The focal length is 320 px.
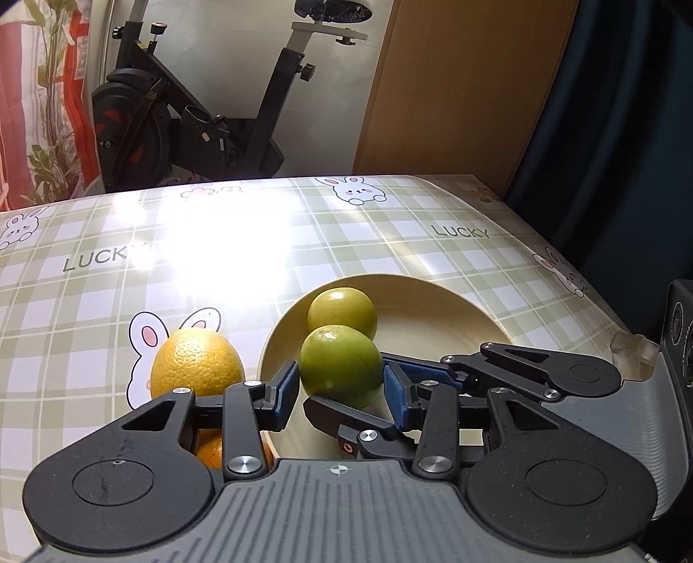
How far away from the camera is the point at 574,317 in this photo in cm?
30.7

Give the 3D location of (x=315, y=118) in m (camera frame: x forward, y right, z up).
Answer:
(1.128, -0.093, 0.677)

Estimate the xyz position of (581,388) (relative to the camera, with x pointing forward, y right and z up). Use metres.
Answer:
(0.113, 0.111, -0.044)

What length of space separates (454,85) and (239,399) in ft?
1.861

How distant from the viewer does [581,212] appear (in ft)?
1.387

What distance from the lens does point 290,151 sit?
1.220 m

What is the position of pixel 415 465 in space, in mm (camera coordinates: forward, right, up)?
(61, 16, -37)

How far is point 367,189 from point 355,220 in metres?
0.083

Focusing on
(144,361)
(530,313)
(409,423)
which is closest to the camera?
(409,423)

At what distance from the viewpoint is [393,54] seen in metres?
0.422

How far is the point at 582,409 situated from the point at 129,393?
248 mm

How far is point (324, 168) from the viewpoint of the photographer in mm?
1304

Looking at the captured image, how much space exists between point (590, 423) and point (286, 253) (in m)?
0.264

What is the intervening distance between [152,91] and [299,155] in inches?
26.12

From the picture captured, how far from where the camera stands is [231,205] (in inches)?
13.15

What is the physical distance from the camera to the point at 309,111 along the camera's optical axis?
1.105 metres

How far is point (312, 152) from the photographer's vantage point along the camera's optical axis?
4.059ft

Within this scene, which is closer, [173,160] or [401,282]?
[401,282]

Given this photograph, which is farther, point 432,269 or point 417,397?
point 432,269

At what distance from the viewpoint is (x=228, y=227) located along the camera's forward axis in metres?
0.305

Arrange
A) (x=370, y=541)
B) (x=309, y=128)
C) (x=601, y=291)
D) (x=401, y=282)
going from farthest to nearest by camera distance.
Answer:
1. (x=309, y=128)
2. (x=601, y=291)
3. (x=401, y=282)
4. (x=370, y=541)

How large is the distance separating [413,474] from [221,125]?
0.831 metres

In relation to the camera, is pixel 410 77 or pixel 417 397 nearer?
pixel 417 397
